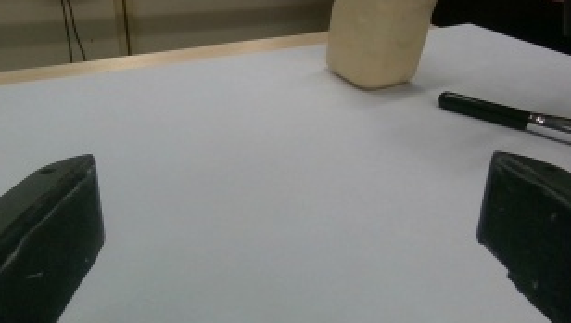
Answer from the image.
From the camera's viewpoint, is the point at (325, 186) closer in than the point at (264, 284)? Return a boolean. false
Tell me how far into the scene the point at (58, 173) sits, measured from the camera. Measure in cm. 7.8
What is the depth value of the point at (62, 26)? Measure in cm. 128.1
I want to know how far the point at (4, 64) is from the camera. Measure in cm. 123.3
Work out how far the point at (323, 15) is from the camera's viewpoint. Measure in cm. 191.6
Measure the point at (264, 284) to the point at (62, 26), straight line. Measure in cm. 140.3
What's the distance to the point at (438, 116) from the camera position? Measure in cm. 39.6
